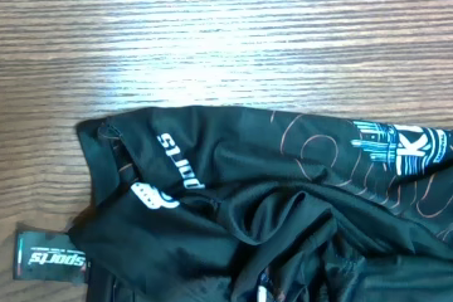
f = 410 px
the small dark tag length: 4.1 cm
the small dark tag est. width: 2.9 cm
